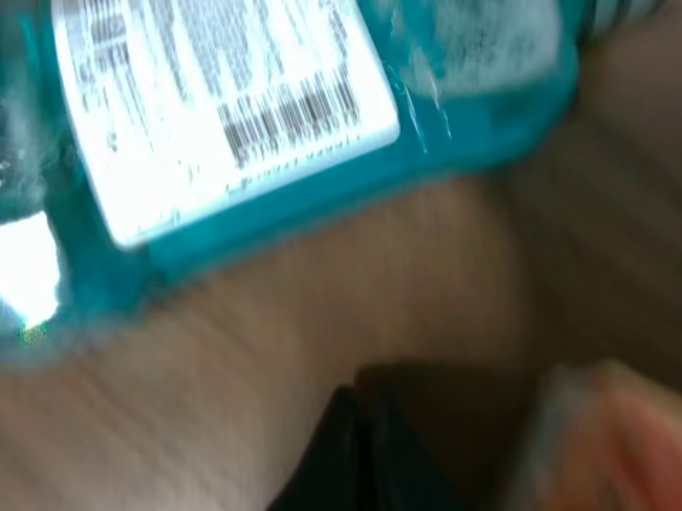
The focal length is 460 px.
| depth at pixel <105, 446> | 101 millimeters |
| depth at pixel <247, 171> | 86 millimeters |
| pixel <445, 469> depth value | 96 millimeters |
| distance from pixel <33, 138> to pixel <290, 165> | 47 millimeters |
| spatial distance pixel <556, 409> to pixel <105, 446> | 98 millimeters |
